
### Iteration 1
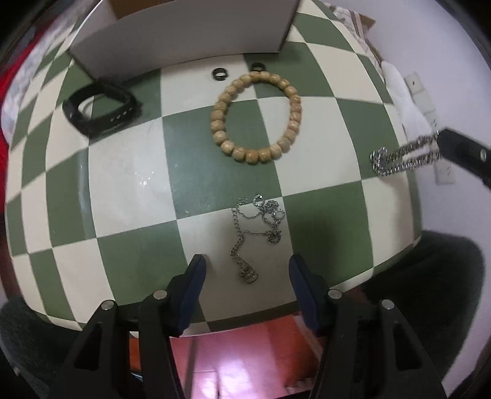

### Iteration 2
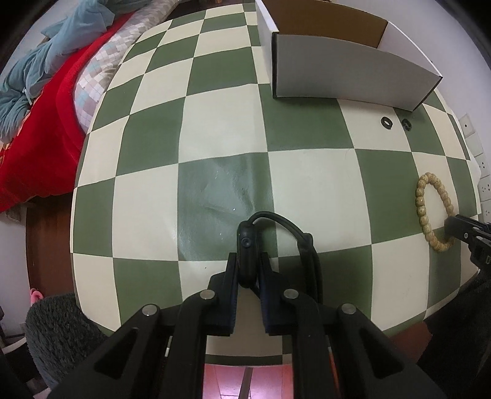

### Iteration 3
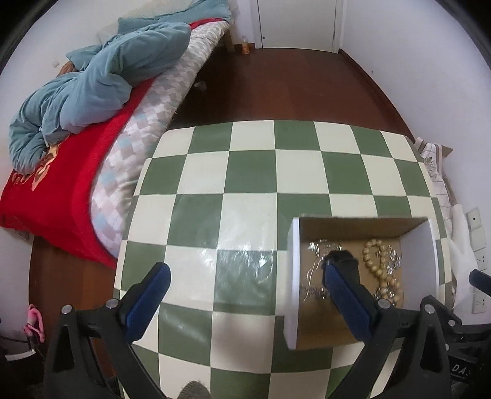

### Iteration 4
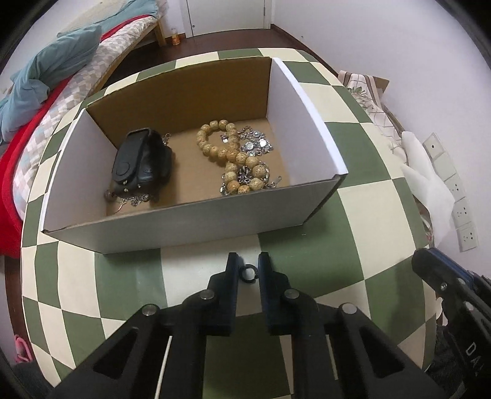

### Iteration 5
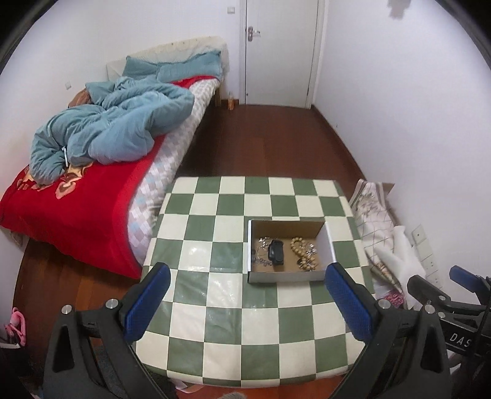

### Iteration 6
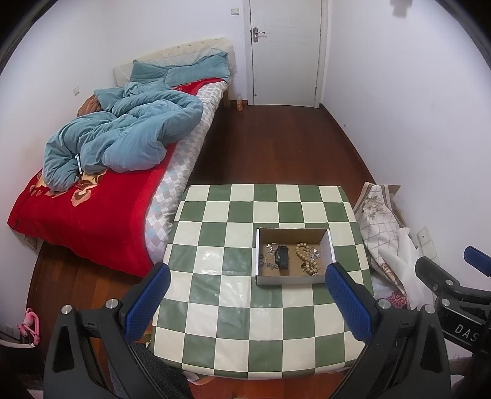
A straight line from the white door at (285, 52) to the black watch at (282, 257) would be 226.0 centimetres long.
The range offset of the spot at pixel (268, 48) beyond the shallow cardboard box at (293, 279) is 115.7 centimetres.
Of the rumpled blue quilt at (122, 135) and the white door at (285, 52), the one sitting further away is the white door.
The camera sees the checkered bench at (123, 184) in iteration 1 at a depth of 12.3 centimetres.
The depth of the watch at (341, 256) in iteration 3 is 18.1 centimetres.
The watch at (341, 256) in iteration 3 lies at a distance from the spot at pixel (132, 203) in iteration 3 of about 32.3 centimetres.
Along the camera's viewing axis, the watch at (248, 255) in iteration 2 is 11.0 centimetres out.
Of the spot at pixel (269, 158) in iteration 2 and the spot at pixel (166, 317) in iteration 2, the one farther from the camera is the spot at pixel (269, 158) in iteration 2.
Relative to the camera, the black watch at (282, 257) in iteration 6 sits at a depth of 42.4 centimetres.
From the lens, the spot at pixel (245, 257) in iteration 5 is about 43.3 centimetres away.
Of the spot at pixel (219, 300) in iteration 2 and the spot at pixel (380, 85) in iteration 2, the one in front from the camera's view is the spot at pixel (219, 300) in iteration 2.
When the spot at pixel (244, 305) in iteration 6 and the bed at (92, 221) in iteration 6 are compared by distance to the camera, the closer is the spot at pixel (244, 305) in iteration 6.
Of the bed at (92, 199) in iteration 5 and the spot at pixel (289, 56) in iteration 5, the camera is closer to the bed at (92, 199) in iteration 5.
